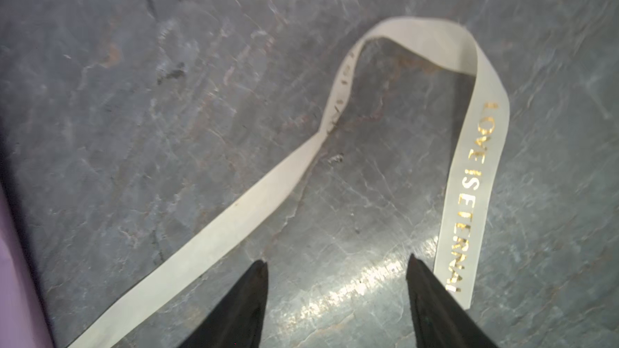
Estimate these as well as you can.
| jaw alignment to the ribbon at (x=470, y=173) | Right by 84 mm / up by 4 mm. |
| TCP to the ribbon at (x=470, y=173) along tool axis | 59 mm. |
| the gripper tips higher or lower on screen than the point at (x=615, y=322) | Higher. |
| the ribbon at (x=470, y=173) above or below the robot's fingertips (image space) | Above. |
